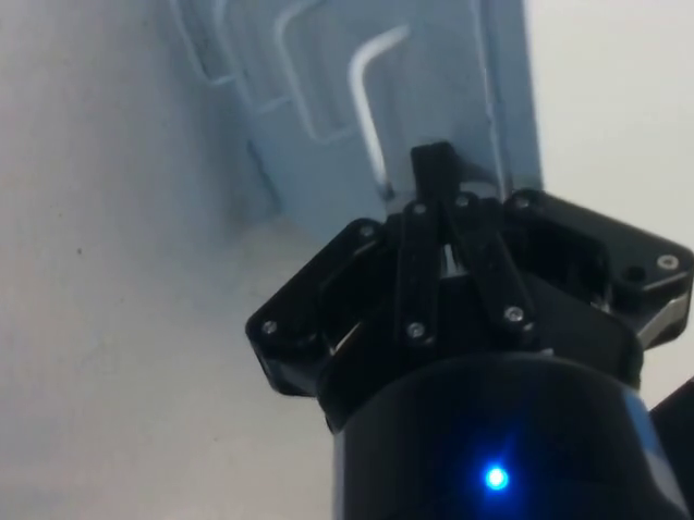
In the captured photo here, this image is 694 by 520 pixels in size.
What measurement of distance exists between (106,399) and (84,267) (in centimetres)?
12.7

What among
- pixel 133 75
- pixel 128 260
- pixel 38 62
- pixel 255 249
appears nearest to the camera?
pixel 38 62

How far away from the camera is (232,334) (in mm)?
606

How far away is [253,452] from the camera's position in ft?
2.23

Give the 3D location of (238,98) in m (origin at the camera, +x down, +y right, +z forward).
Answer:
(-0.124, -0.084, 0.513)

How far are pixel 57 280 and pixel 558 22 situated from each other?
42.8cm

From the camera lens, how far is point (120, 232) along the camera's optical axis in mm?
515

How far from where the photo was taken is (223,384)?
0.62m

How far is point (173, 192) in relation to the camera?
20.60 inches

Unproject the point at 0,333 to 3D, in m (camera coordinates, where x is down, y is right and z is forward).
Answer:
(0.055, -0.260, 0.501)

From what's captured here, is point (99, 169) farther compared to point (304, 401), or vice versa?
point (304, 401)

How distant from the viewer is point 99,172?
1.607ft

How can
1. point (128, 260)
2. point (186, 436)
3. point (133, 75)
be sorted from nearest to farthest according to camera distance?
point (133, 75) → point (128, 260) → point (186, 436)

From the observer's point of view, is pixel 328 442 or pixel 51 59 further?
pixel 328 442

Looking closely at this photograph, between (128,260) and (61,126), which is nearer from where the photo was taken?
(61,126)

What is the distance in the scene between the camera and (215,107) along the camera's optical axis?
512 millimetres

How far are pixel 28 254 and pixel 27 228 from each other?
0.77 inches

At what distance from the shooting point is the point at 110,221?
0.51 meters

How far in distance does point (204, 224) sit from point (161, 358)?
0.13 metres

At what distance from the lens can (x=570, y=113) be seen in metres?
0.21

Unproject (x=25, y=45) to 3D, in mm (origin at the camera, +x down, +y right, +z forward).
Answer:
(-139, -208, 435)

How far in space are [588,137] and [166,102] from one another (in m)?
0.35

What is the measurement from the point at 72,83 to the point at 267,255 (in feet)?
0.69
